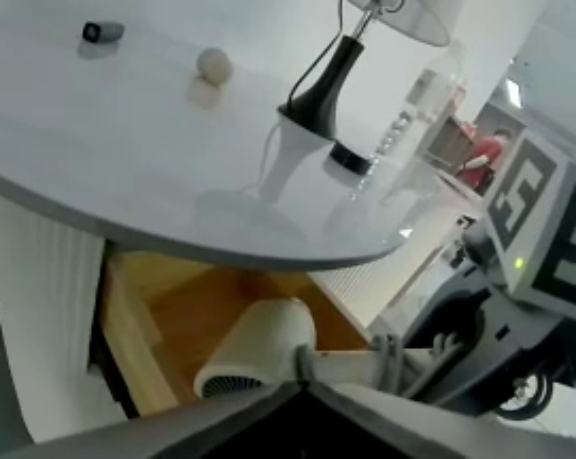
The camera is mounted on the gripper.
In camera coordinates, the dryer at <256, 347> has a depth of 207 mm.
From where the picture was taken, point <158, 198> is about 134 mm away.
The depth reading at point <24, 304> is 282 mm.
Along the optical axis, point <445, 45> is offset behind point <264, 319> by 138 mm.
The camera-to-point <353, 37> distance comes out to 395 mm.
